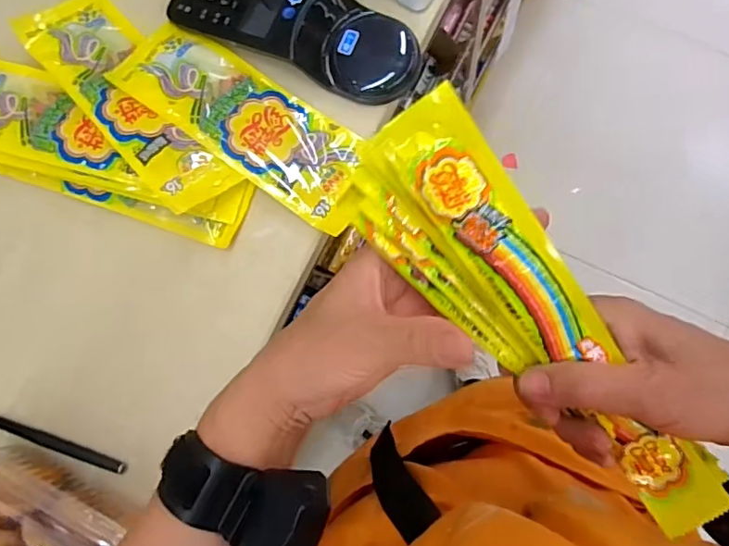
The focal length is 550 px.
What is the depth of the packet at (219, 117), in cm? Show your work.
Edge pixels: (128, 55), (356, 218)
Actual span ≈ 23.6 cm
Span in the image = √((356 − 128)² + (218 − 55)²) = 280 px
Distance = focal length × actual span ÷ span in the image = 550 × 23.6 ÷ 280 = 46.4 cm
